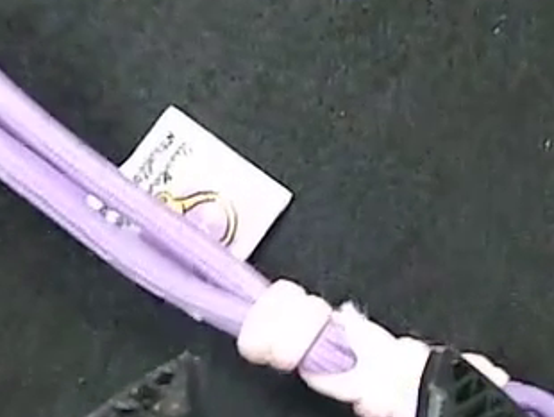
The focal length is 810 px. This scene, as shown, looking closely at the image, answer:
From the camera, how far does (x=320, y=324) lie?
0.142 m

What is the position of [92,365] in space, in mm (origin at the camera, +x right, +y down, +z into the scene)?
(-34, 29, 148)

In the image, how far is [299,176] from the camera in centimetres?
15.8

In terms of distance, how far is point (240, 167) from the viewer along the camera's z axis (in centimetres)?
15.9

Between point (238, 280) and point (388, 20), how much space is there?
62mm

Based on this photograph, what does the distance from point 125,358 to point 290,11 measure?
0.075m

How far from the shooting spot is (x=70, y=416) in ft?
0.478

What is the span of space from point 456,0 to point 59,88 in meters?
0.080

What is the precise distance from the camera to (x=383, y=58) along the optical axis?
0.164m

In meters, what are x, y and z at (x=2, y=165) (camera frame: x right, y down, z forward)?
(-0.047, -0.007, 0.139)

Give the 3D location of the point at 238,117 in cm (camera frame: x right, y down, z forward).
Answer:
(-0.7, -1.8, 16.0)

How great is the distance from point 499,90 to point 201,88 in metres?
0.059

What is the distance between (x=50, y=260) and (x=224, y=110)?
4.4cm

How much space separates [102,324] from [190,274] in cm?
2.1

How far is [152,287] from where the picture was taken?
5.57 inches

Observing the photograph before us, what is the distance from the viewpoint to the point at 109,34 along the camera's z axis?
0.528 ft

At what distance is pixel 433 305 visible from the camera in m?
0.155

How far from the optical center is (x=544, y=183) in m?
0.161
